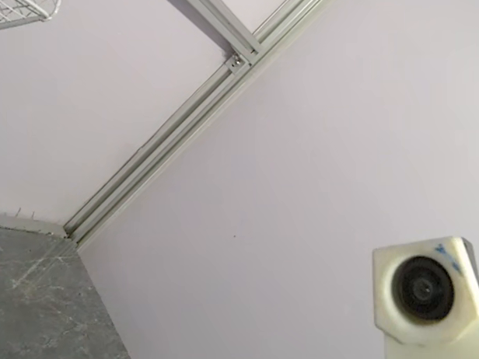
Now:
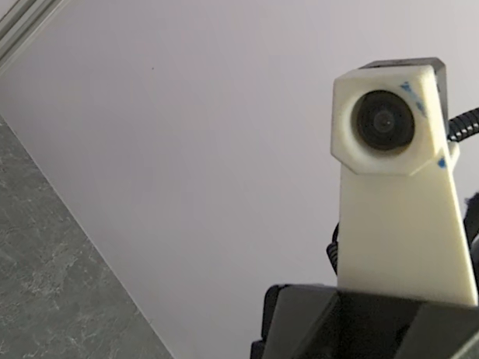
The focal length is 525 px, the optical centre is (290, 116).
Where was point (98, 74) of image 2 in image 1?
[183, 241]
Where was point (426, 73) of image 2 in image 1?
moved
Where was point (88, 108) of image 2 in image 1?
[171, 274]
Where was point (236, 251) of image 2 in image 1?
out of view
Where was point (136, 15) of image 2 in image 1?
[222, 185]
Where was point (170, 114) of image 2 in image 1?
[249, 284]
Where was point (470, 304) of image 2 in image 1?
moved
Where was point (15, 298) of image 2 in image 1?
out of view
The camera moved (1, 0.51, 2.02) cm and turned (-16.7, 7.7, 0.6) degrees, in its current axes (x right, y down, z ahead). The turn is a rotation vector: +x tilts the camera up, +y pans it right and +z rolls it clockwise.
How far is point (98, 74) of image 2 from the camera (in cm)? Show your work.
In image 1: (183, 241)
Lens distortion: small, but non-square pixels can throw off triangulation
Estimated depth ~ 74.9 cm
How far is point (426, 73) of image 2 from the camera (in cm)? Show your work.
In image 1: it moved, so can't triangulate
Estimated depth ~ 15.5 cm
